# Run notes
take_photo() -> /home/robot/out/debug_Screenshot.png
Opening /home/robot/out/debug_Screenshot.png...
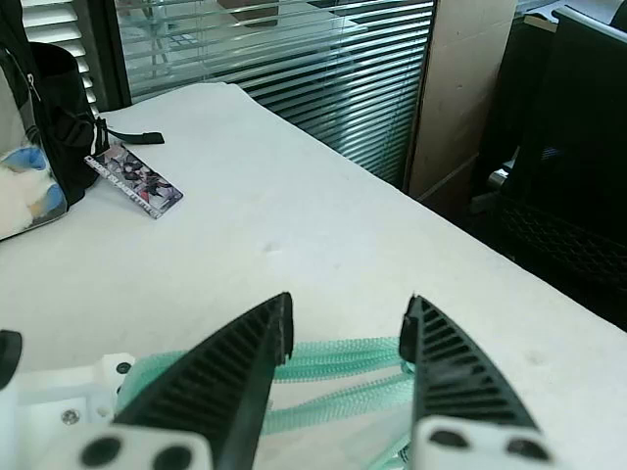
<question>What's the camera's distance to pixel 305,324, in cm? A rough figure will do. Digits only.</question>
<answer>40</answer>
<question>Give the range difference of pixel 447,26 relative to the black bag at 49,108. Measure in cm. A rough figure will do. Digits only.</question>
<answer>52</answer>
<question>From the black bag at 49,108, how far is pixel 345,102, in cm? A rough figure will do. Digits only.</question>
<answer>63</answer>
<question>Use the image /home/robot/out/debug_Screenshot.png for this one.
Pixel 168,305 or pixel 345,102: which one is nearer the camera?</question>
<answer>pixel 168,305</answer>
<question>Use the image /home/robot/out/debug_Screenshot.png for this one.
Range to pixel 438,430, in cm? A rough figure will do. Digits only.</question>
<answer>8</answer>
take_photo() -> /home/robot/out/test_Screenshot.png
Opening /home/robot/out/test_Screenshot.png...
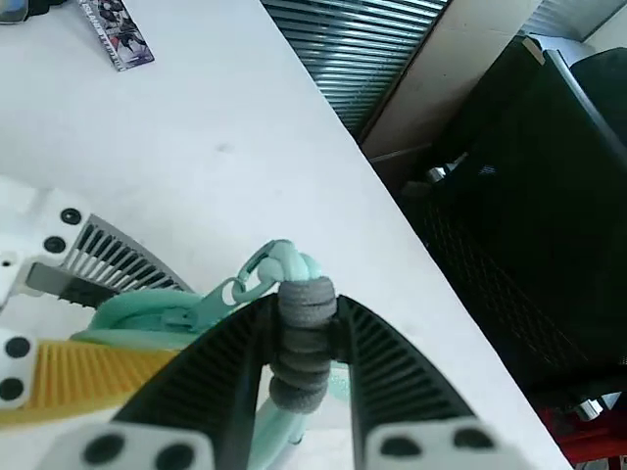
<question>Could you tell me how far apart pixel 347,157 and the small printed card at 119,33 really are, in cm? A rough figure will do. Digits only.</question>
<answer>28</answer>
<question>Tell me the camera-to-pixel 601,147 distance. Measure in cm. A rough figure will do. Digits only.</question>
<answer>57</answer>
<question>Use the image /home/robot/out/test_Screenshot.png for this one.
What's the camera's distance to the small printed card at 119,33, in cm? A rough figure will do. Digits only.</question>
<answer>45</answer>
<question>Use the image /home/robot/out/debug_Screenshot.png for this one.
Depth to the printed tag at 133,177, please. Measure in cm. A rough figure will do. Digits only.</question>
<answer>48</answer>
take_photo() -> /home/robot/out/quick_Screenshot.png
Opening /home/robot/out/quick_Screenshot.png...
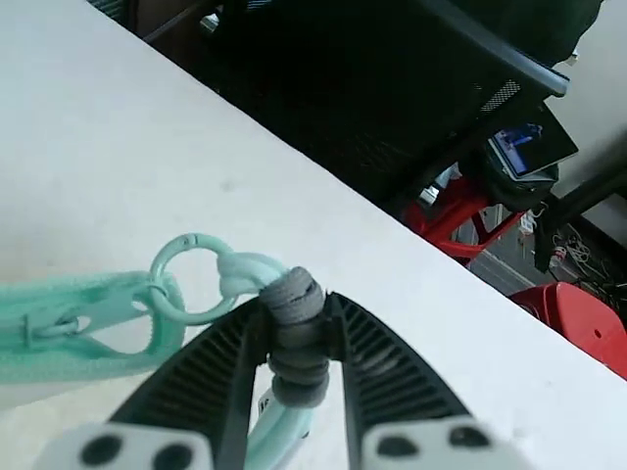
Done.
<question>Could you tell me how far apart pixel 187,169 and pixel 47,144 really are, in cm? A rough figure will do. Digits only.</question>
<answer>11</answer>
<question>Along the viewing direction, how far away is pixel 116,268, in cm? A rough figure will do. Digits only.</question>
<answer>33</answer>
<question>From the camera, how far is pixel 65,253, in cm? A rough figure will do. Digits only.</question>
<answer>32</answer>
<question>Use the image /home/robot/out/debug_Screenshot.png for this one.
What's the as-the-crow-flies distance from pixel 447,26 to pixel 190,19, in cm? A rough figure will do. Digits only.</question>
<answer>55</answer>
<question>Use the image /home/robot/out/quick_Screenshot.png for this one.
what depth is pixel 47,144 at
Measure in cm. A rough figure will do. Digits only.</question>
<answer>36</answer>
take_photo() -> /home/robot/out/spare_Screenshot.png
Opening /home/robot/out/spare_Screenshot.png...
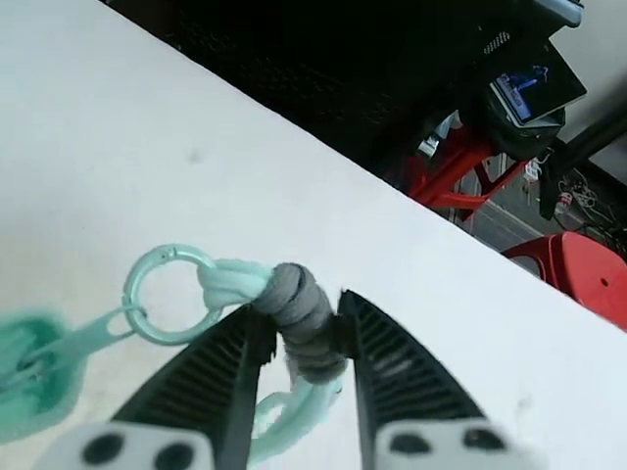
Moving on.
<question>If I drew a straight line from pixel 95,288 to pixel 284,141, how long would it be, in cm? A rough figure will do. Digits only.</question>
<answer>21</answer>
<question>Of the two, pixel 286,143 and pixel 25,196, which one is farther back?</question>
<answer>pixel 286,143</answer>
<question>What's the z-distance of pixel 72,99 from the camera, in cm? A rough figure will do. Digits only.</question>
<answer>34</answer>
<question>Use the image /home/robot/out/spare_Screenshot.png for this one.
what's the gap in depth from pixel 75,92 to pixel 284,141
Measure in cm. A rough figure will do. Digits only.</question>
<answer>7</answer>
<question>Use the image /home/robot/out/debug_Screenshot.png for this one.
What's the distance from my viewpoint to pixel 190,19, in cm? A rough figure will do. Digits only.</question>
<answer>65</answer>
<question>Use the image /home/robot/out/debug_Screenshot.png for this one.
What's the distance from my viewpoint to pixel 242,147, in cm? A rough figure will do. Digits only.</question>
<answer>59</answer>
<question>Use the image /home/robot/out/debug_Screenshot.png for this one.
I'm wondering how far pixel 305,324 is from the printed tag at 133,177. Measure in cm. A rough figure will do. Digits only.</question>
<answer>25</answer>
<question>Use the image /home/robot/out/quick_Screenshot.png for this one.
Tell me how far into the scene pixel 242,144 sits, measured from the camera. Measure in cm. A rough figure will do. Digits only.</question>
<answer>46</answer>
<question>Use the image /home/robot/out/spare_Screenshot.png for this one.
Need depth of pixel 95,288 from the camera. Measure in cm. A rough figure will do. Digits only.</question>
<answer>29</answer>
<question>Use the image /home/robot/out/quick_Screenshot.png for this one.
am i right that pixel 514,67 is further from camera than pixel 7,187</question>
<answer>Yep</answer>
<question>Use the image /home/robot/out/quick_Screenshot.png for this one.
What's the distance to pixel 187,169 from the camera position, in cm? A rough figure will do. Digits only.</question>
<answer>41</answer>
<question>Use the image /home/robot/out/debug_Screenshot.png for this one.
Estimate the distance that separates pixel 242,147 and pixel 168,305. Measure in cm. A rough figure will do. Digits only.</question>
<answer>27</answer>
